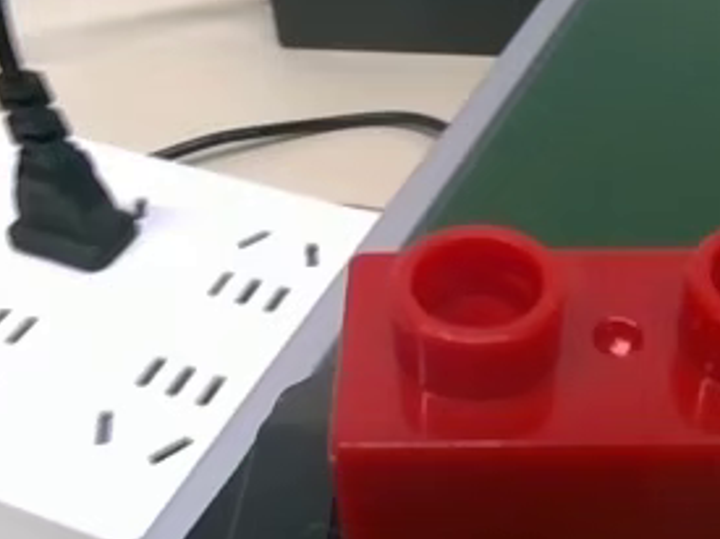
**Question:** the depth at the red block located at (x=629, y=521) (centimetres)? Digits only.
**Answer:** 6

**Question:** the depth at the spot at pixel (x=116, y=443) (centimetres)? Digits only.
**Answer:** 20

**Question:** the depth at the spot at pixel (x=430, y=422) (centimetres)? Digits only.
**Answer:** 6

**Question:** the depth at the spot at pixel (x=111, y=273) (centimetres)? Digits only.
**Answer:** 23

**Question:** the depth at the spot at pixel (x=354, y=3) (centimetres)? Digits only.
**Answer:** 34

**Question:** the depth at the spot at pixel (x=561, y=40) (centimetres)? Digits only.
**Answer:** 19

